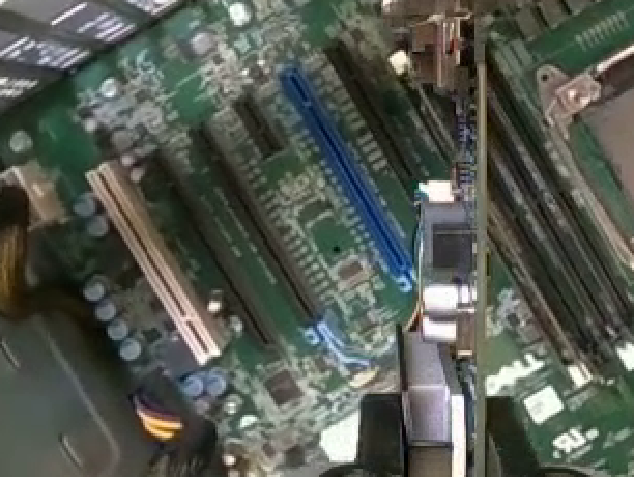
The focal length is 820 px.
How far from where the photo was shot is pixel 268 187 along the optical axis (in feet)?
1.067

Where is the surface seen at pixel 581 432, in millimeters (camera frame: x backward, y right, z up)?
(-331, 107, -78)

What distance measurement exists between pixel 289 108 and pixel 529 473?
0.225 metres

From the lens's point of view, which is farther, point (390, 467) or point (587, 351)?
point (587, 351)

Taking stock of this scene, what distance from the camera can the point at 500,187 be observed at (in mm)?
315

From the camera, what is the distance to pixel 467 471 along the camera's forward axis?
13.5 cm

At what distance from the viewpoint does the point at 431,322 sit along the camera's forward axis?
147mm

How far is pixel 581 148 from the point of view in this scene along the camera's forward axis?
0.315 m

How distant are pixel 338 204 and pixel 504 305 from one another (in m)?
0.078

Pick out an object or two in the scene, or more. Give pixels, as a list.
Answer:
- gpu [446,202]

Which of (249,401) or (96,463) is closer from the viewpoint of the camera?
(96,463)

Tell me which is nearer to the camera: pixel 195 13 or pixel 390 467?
pixel 390 467

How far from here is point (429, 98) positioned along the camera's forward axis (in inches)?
12.34

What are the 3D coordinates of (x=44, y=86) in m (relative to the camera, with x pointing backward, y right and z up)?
(-0.322, -0.106, 0.060)

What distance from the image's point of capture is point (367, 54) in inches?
12.43

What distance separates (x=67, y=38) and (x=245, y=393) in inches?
6.00

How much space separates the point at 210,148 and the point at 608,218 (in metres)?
0.158

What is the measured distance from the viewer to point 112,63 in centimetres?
32.3
